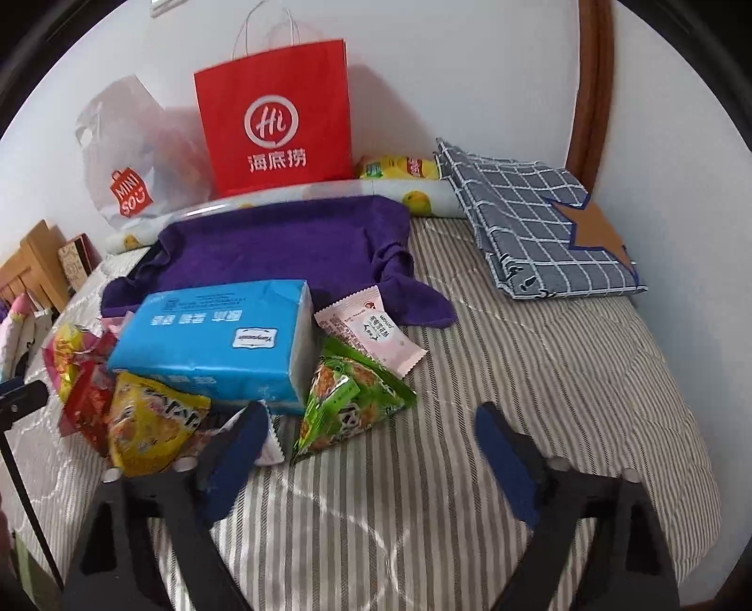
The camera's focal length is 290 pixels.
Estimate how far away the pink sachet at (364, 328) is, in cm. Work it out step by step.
True span ≈ 7.6 cm
Endpoints: (342, 299), (402, 377)
Span in pixels = √((402 − 342)² + (377 − 299)²) = 98 px
Distance from the camera = focal length × true span / span in pixels = 290 × 7.6 / 98 = 22.5 cm
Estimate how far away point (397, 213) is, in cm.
35.0
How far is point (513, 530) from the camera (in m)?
0.13
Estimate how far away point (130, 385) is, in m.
0.13
